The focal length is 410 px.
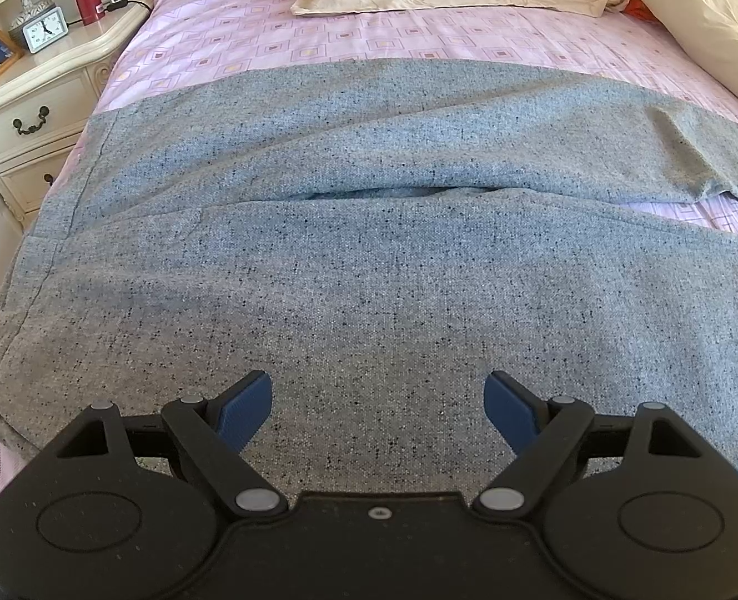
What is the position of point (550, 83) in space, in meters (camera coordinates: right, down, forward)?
(0.166, -0.198, 0.321)

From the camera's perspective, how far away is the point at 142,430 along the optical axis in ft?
0.275

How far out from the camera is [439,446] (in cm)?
17.1

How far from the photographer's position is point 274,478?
163 millimetres

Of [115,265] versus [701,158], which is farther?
[701,158]

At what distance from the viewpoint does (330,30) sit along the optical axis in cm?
42.0

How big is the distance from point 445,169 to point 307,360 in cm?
13.4

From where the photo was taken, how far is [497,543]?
51mm

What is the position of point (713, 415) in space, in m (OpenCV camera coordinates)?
(0.188, 0.067, 0.165)

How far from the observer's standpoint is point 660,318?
199mm

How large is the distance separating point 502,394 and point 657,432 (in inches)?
1.94

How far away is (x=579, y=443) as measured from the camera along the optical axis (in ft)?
0.256

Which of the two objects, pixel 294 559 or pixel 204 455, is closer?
pixel 294 559

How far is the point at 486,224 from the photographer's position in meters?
0.224

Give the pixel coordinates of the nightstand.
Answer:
[39,85]

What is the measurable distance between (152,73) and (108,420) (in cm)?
46.8

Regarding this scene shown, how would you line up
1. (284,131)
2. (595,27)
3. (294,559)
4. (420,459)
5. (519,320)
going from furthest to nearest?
(595,27) > (284,131) > (519,320) > (420,459) > (294,559)

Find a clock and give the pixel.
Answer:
[45,30]

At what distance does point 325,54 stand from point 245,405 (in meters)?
0.389
